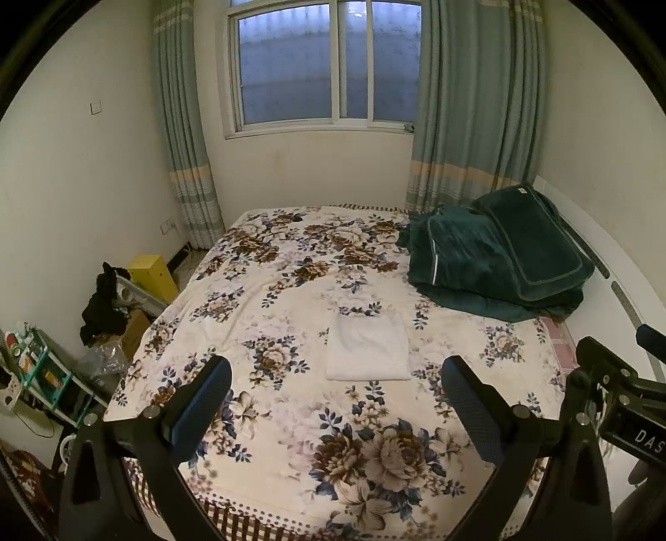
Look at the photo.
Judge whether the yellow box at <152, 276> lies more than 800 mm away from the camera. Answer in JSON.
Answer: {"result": true}
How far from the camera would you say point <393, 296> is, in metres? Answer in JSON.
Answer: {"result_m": 0.956}
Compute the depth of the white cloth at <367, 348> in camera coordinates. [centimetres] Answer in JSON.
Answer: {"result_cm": 79.0}
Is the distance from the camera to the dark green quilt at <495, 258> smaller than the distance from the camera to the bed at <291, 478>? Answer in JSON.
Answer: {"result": false}
